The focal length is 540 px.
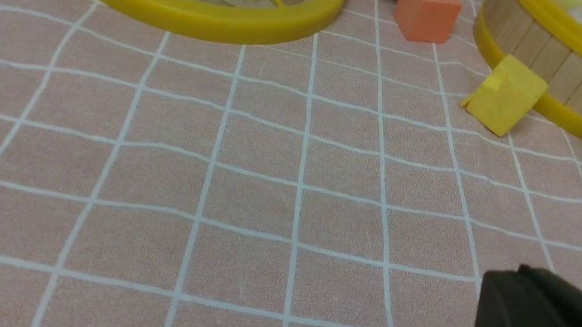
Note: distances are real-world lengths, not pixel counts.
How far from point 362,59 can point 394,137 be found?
0.252 feet

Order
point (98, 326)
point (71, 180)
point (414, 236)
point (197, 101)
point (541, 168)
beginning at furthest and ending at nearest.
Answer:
point (541, 168), point (197, 101), point (414, 236), point (71, 180), point (98, 326)

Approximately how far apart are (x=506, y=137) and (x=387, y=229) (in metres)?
0.14

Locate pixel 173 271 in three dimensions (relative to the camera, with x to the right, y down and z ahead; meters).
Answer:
(-0.050, 0.046, 0.232)

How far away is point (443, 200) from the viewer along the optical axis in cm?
30.7

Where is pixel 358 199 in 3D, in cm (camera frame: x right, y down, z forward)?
(3.7, 1.9, 29.1)

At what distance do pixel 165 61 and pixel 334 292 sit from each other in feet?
0.57

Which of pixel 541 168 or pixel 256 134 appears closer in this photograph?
pixel 256 134

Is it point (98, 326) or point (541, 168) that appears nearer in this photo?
point (98, 326)

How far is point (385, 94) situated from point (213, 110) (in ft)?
0.40

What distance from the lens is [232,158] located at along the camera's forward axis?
28.8 cm

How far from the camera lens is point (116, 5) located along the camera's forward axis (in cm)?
34.6

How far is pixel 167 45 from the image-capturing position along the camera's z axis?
340 mm

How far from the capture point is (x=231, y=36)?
35.6cm

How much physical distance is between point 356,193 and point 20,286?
0.17 meters

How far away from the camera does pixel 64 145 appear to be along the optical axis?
264 mm

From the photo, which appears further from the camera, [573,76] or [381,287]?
[573,76]

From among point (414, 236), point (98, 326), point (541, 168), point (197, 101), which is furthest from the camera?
point (541, 168)

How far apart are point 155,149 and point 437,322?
162 millimetres

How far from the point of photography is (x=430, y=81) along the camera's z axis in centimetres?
39.1

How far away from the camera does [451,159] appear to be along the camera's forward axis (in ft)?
1.10

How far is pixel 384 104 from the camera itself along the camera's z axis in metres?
0.36

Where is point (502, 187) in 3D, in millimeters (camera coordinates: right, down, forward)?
(131, 15, 331)
